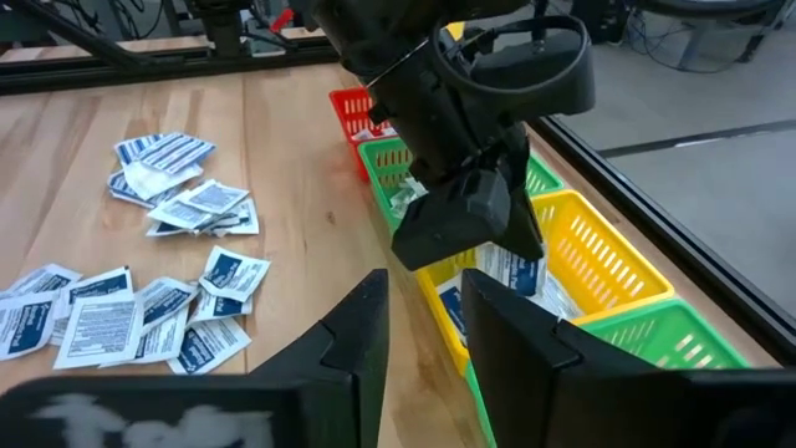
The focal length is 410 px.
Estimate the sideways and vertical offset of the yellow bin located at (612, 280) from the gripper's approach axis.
You'd move 14.9 cm right and 9.0 cm down.
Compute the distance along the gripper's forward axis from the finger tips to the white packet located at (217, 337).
Roughly 14.3 cm.
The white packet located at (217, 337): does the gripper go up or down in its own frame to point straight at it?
Go down.
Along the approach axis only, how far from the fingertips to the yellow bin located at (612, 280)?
16.8 cm from the fingertips.
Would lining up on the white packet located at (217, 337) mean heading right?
no
